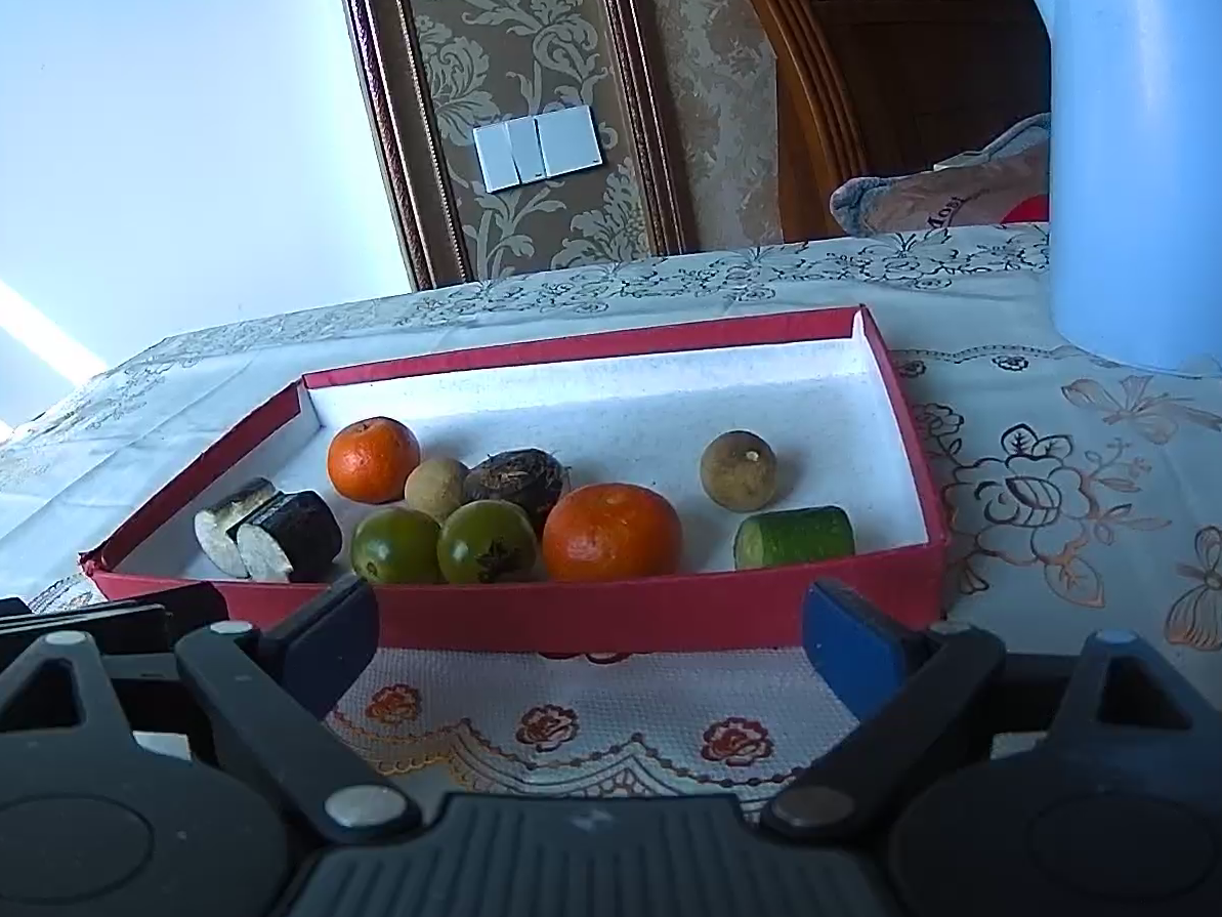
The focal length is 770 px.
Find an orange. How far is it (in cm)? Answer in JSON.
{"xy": [603, 531], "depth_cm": 23.1}
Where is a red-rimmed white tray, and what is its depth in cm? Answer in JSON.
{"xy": [626, 406], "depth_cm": 37.6}
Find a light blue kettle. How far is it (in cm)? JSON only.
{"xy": [1178, 203], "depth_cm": 27.1}
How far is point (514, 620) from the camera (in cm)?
21.7
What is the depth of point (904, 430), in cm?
25.2
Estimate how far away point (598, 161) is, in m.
1.059
